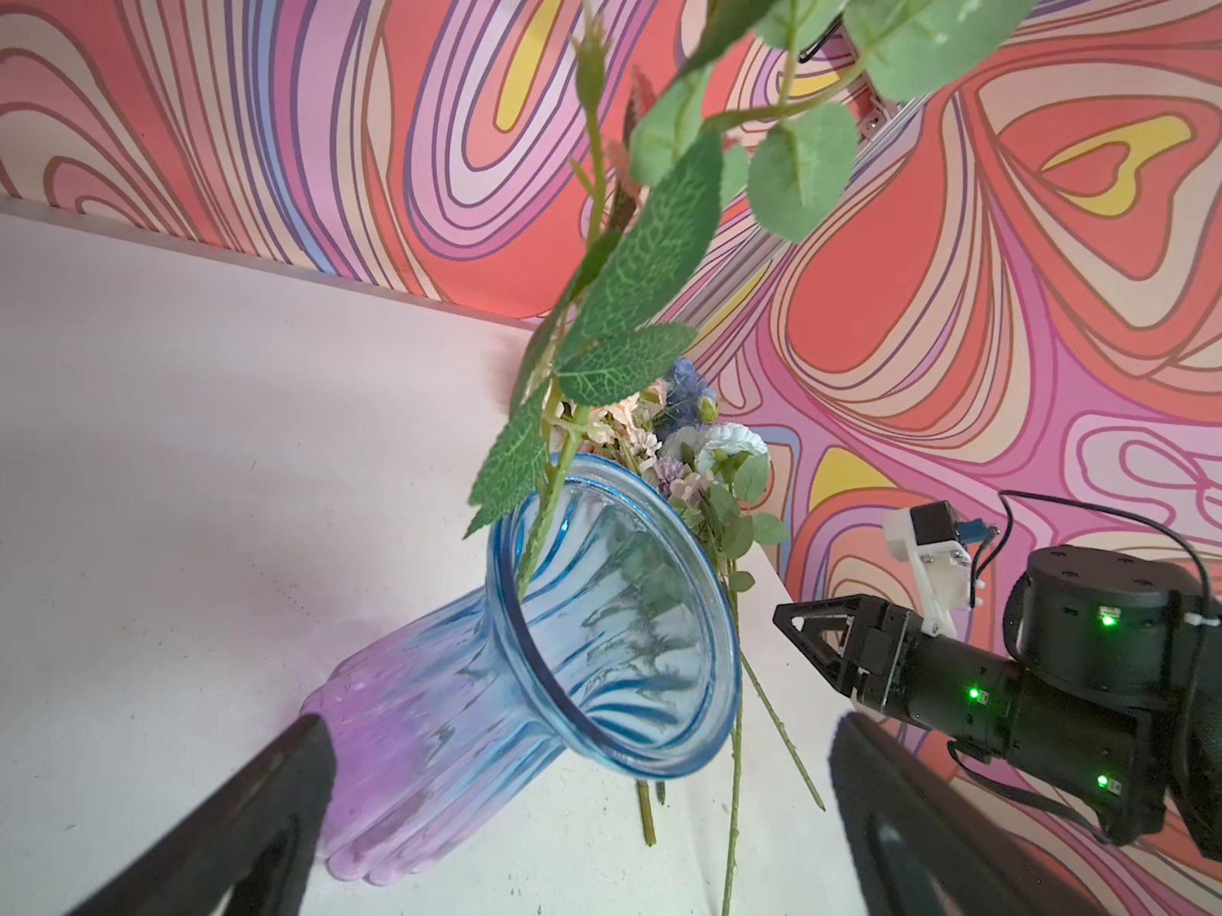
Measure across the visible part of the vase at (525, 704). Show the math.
Actual size ≈ 21.8 cm
Edge pixels: (328, 867), (706, 557)
Apparent size = √((706 − 328)² + (867 − 557)²) = 489 px
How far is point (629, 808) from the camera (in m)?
0.375
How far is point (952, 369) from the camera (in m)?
0.633
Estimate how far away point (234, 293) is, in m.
0.409
